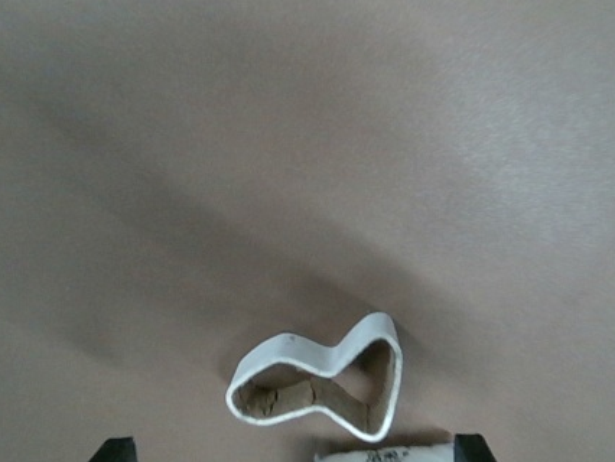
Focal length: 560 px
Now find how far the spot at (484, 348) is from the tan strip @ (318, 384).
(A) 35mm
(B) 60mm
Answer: (B)
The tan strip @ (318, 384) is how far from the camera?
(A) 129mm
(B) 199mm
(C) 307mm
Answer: (B)
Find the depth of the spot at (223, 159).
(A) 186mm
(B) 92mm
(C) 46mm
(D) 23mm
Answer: (A)
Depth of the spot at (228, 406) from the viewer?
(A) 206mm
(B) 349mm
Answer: (A)
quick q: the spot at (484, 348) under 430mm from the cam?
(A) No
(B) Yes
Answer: (B)
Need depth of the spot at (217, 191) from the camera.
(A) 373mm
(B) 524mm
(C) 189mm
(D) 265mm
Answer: (C)
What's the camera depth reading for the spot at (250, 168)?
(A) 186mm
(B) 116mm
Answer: (A)
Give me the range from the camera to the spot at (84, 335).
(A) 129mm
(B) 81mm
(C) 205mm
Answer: (C)
